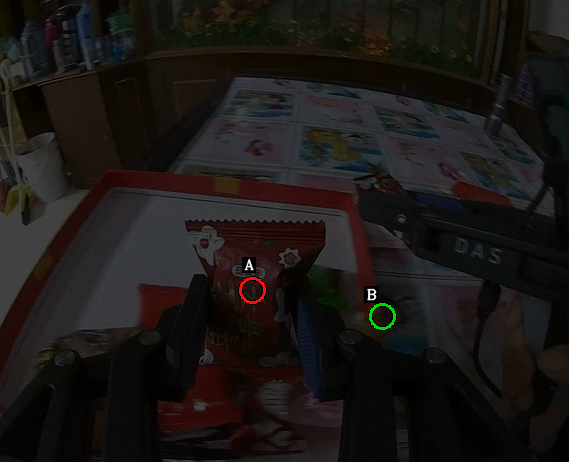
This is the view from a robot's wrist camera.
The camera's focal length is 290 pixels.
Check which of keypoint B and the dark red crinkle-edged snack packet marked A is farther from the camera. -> keypoint B
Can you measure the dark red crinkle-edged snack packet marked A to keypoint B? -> About 145 mm, straight-line.
